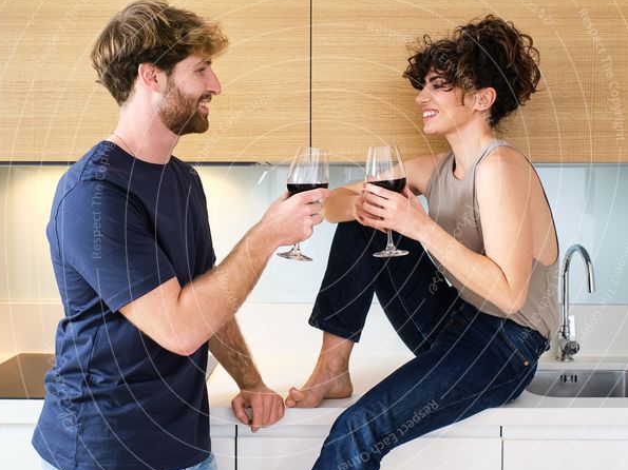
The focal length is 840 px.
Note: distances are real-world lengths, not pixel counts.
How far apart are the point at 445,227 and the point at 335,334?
0.30 meters

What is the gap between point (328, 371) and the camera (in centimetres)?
164

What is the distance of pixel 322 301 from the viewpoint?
63.7 inches

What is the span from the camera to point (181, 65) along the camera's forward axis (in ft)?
4.55

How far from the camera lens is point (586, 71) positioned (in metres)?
1.72

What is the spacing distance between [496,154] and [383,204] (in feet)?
0.77

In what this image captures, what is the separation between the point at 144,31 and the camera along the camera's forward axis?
4.59 feet

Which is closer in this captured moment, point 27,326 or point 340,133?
point 340,133

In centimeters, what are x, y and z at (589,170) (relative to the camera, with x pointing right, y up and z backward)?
(66, 15, -202)

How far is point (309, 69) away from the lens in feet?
5.64

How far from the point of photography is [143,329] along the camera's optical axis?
3.95 ft

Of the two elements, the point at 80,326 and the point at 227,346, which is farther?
the point at 227,346

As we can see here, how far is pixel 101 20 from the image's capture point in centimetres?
169

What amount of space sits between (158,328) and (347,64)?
77 cm

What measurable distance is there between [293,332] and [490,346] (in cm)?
62

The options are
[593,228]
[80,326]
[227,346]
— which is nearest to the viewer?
[80,326]

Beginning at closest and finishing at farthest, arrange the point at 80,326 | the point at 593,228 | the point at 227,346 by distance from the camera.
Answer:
the point at 80,326 < the point at 227,346 < the point at 593,228

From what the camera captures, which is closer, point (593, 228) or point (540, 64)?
point (540, 64)

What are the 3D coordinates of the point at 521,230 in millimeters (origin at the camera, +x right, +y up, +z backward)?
(352, 8, -1429)

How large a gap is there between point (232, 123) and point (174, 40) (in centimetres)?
32

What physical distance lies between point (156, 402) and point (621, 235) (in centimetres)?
126

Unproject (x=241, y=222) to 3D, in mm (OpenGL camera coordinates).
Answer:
(-177, 29, -2049)

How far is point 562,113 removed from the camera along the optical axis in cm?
173
